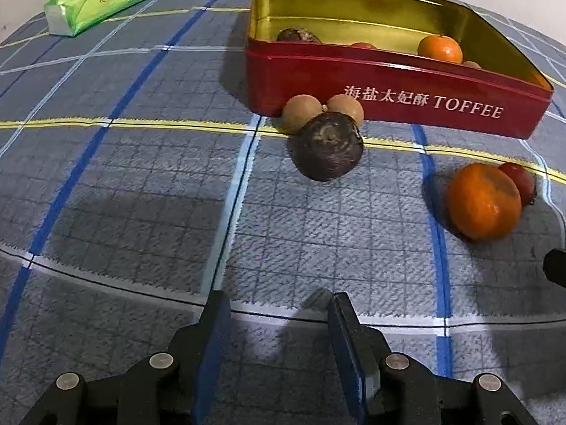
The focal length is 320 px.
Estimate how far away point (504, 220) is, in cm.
12.5
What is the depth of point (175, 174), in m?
0.17
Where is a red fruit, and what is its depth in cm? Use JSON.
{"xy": [522, 178], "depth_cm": 14.3}
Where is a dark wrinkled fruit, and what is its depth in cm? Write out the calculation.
Pixel: (326, 150)
Edge pixels: (295, 165), (358, 129)
Apparent size = √((358 − 295)² + (165 − 129)²) = 73 px
Actual size ≈ 3.8 cm
Distance from the camera = focal length × actual size ÷ apparent size = 320 × 3.8 ÷ 73 = 16.7 cm
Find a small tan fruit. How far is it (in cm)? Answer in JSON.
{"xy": [346, 105], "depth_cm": 17.0}
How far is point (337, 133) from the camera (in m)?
0.16
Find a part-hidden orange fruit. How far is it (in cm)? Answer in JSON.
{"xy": [482, 196], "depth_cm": 12.7}
